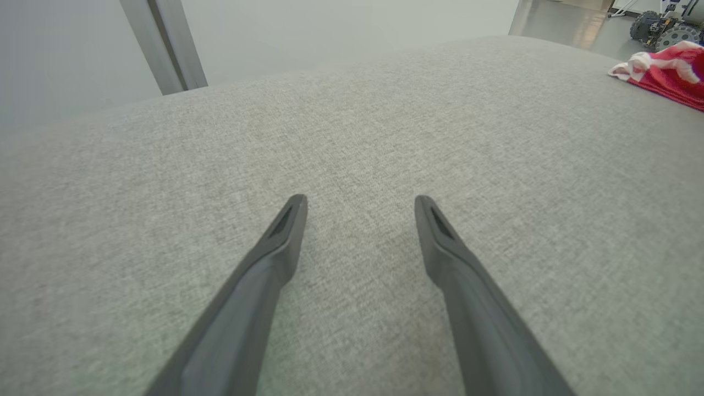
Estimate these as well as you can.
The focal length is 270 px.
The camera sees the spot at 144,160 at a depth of 14.1 cm.
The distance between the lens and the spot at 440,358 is 7.7 cm.
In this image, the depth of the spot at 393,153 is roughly 14.6 cm.
